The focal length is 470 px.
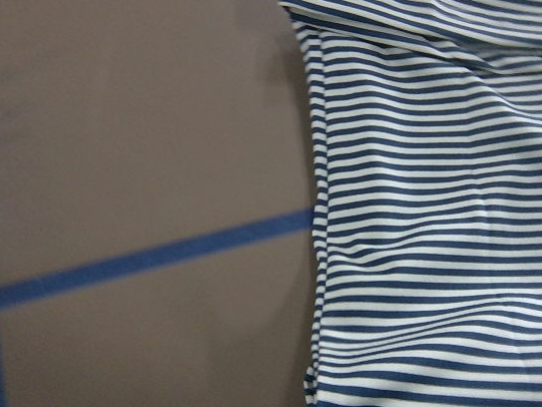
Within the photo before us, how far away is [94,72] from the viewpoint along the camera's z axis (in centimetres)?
25.6

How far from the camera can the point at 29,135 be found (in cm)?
24.3

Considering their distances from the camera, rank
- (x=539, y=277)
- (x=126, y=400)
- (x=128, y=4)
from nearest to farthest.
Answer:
(x=126, y=400), (x=539, y=277), (x=128, y=4)

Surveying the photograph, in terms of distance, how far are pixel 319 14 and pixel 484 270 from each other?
0.169m

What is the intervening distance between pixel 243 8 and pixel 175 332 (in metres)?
0.185

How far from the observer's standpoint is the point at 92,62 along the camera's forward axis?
25.7 cm

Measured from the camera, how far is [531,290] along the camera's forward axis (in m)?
0.235

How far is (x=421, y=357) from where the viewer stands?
20.3cm

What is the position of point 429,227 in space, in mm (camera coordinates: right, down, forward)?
(83, 12, 243)

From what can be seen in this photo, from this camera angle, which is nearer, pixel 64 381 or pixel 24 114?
pixel 64 381

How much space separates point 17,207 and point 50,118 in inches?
1.94

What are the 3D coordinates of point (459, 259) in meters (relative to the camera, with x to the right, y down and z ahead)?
(0.096, 0.028, 0.236)

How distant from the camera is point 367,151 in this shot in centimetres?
25.2

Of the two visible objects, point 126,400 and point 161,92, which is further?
point 161,92

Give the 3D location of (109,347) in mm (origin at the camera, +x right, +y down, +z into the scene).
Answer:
(-75, 67, 215)

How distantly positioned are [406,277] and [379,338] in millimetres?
34

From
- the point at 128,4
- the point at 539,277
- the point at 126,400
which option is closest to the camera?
the point at 126,400

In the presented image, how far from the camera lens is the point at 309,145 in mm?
254

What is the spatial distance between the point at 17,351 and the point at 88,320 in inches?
1.32

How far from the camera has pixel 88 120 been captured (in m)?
0.247

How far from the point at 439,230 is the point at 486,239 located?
1.01 inches

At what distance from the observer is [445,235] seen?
0.789ft

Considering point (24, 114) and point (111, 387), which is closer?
point (111, 387)
